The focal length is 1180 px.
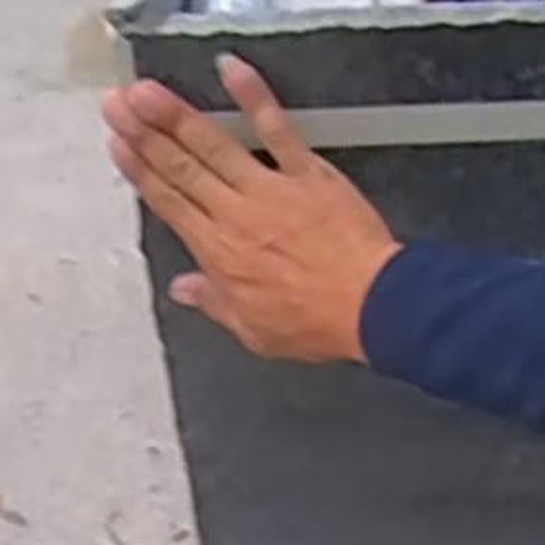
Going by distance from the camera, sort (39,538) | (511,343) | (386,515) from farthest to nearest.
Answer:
(39,538) > (386,515) > (511,343)

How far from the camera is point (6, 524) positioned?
3.256 ft

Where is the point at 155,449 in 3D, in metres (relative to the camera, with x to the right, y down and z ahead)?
(-0.103, 0.156, 1.045)

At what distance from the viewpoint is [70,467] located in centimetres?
103.9

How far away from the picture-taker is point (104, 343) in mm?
1159

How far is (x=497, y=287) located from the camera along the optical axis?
53.1 centimetres

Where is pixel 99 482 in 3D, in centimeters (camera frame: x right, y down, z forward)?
(-14.8, 18.0, 102.3)

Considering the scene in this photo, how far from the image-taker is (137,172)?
655mm

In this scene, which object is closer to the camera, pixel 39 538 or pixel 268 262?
pixel 268 262

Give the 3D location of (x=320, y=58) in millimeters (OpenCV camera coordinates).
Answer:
(26, -113, 632)

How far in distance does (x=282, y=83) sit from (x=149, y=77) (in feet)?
0.229

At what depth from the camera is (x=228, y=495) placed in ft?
2.810

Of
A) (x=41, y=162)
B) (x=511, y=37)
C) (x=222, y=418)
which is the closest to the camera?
(x=511, y=37)

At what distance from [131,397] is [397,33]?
0.567 m

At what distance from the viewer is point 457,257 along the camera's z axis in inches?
22.39

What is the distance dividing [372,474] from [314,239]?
296mm

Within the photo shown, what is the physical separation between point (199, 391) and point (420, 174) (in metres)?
0.223

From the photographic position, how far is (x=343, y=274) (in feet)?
2.011

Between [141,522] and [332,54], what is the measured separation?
506 millimetres

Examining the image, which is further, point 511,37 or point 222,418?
point 222,418

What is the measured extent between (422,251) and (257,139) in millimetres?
115

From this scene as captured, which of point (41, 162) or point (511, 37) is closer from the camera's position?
point (511, 37)

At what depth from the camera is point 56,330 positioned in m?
1.175
